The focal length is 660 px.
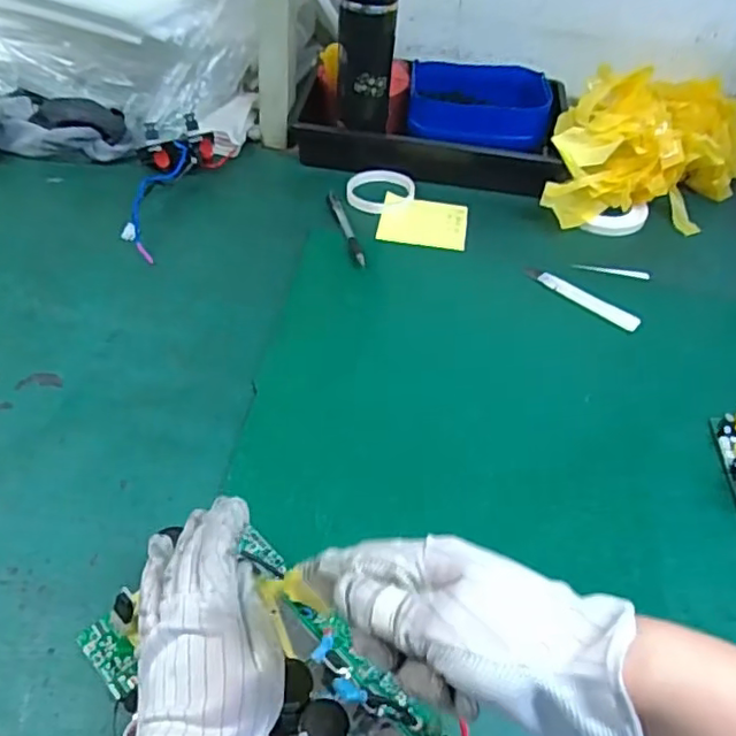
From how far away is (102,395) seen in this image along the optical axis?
1.977 ft

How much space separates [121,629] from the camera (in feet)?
1.486

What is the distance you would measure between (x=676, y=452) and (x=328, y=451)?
31.3cm

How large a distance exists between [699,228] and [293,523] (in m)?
0.670

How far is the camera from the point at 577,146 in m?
0.831

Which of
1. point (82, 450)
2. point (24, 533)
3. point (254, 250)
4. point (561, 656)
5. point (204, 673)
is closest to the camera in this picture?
point (561, 656)

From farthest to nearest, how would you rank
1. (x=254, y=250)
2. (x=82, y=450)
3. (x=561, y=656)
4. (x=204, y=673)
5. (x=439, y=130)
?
(x=439, y=130) → (x=254, y=250) → (x=82, y=450) → (x=204, y=673) → (x=561, y=656)

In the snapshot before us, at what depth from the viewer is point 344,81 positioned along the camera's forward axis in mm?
842

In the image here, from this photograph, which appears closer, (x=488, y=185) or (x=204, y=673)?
(x=204, y=673)

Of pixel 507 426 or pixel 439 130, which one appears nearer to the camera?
pixel 507 426

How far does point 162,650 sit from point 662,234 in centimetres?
76.9

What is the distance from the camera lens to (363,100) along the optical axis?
32.93 inches

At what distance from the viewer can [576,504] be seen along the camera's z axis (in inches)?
21.77

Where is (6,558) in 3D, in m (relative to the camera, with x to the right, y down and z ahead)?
(-0.268, 0.141, 0.488)

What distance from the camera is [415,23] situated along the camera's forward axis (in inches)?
39.65

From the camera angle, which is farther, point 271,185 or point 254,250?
point 271,185

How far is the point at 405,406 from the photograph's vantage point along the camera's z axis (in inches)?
24.42

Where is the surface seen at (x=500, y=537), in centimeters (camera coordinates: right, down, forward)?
(10.7, 13.7, 53.1)

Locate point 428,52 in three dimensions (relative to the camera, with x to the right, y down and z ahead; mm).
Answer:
(94, -492, 1027)

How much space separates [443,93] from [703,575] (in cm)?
74.9

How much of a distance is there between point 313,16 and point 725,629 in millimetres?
997

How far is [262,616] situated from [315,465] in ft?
0.638

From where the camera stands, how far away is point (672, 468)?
1.898 feet
